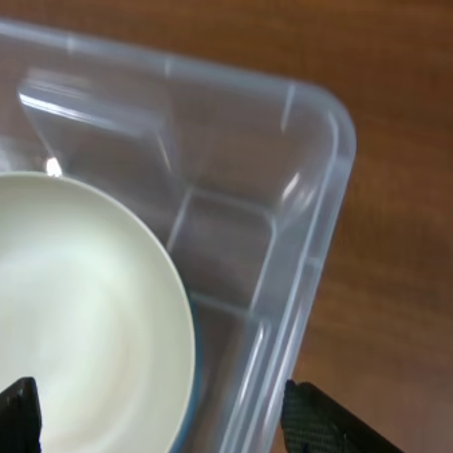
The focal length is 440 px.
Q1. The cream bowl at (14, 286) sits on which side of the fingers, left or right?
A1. I'd say left.

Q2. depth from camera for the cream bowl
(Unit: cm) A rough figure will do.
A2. About 29 centimeters from the camera.

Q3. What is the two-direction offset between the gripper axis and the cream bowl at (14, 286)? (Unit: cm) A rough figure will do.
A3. Move the gripper 11 centimeters to the left and 8 centimeters down.

